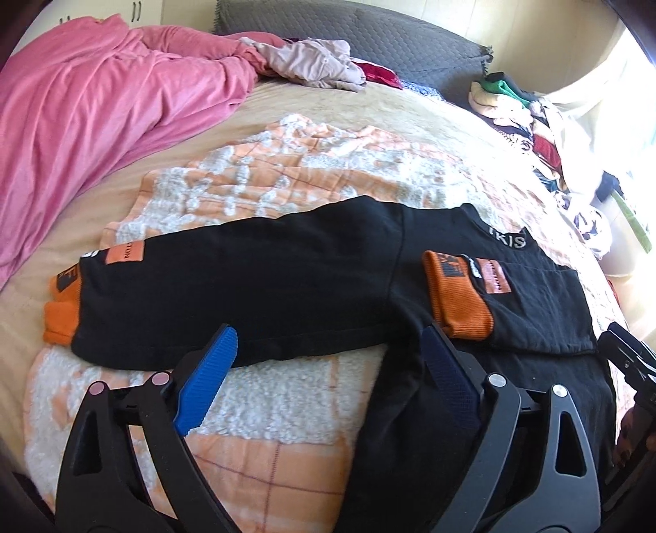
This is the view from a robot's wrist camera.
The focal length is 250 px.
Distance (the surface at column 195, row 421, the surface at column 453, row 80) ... 216.6 cm
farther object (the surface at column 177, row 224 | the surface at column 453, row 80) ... the surface at column 453, row 80
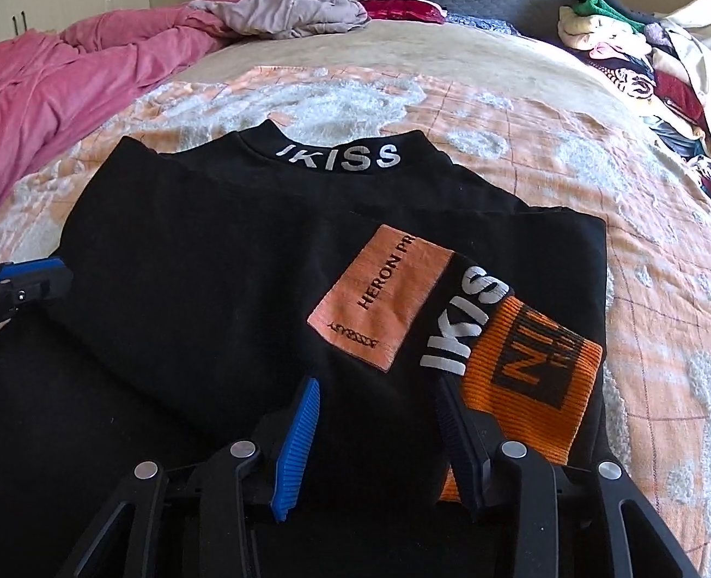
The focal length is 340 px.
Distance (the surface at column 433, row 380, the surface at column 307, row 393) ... 4.6 cm
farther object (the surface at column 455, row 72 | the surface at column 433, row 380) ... the surface at column 455, row 72
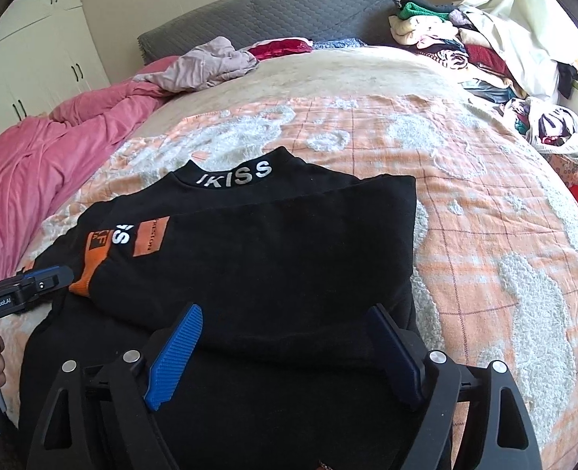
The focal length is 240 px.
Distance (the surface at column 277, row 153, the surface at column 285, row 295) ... 17.0 cm
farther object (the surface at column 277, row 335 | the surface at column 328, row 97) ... the surface at column 328, row 97
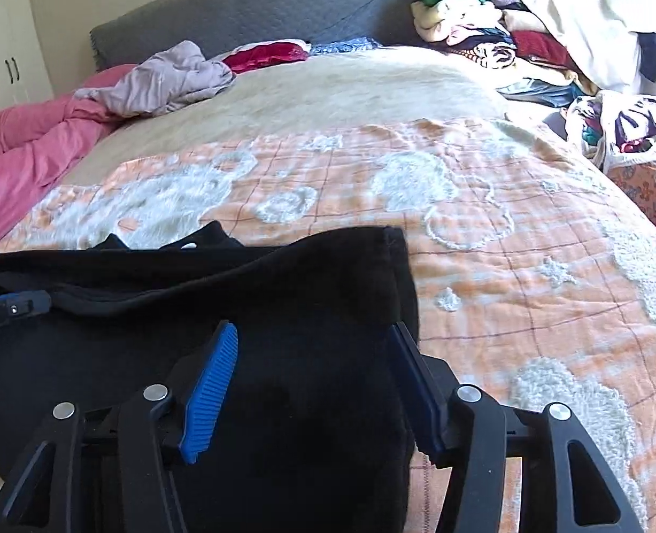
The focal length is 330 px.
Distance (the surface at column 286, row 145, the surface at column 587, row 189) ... 41.2 cm
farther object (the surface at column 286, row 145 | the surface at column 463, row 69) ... the surface at column 463, row 69
